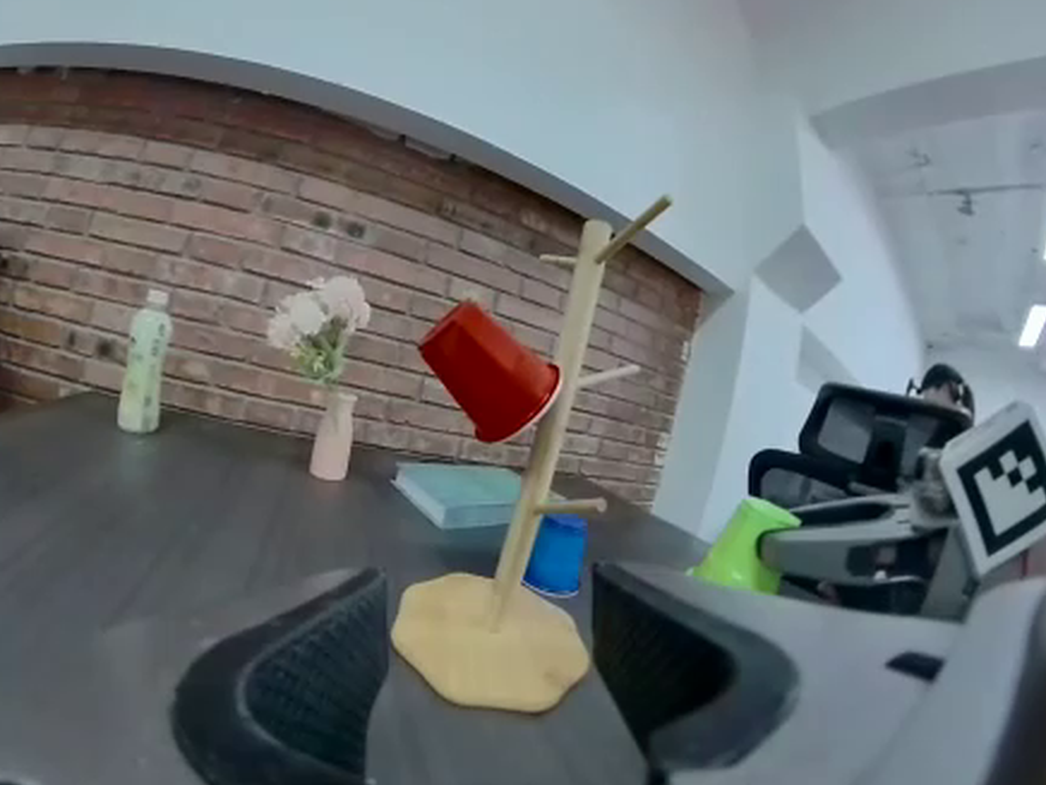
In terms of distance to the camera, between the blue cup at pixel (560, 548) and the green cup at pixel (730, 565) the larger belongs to the blue cup.
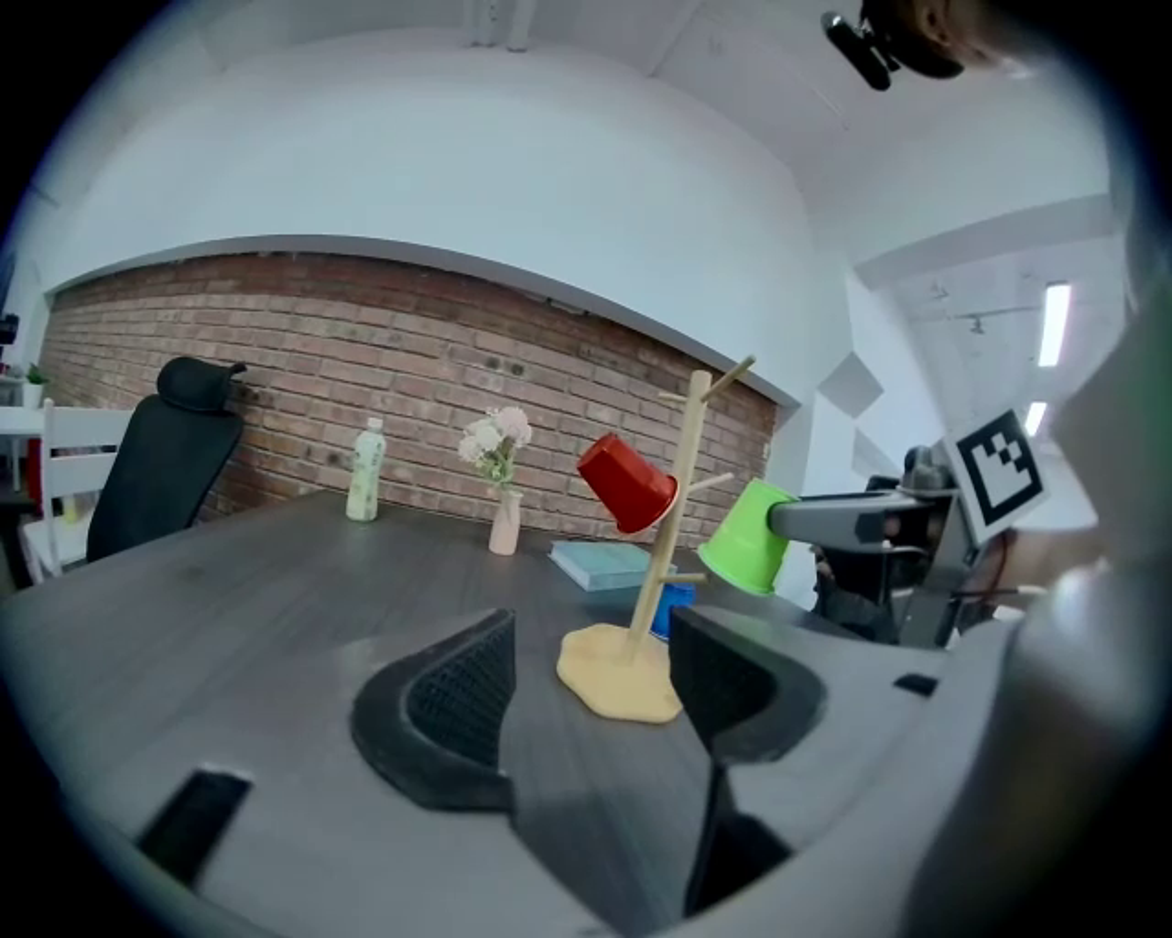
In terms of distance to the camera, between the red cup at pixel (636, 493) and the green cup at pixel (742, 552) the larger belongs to the red cup.
